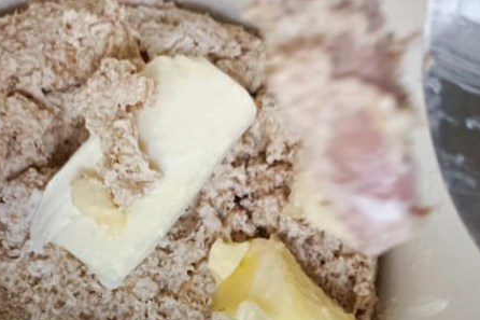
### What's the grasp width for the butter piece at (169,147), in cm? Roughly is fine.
4

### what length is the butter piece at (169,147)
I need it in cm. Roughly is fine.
8

